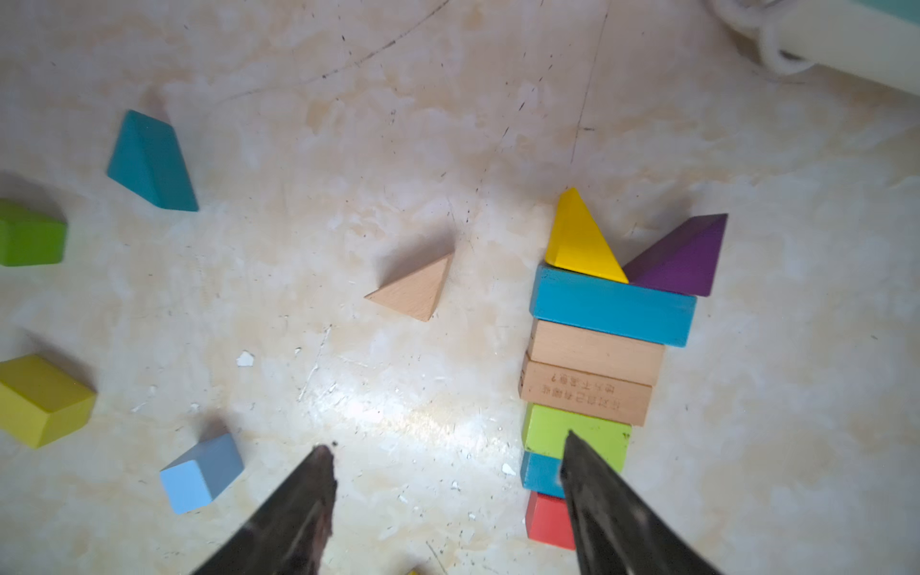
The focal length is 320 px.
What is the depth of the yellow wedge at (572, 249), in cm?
17.1
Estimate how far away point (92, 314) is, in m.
0.241
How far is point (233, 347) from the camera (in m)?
0.233
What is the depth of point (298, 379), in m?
0.230
